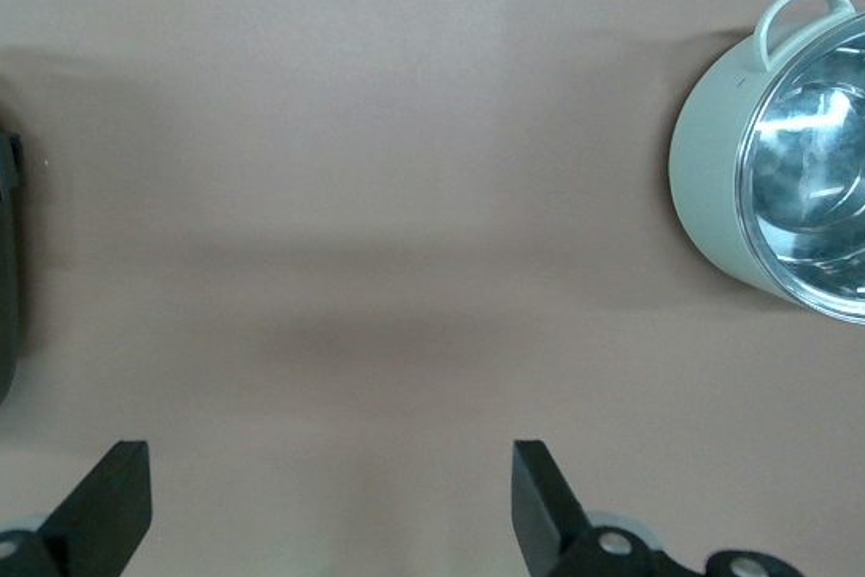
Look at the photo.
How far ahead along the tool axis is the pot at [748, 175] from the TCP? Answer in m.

About 0.303 m, forward only.

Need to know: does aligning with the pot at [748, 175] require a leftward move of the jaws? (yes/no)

no

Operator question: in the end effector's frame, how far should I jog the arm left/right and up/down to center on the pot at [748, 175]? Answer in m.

Move 0.293 m to the right and 0.070 m up.

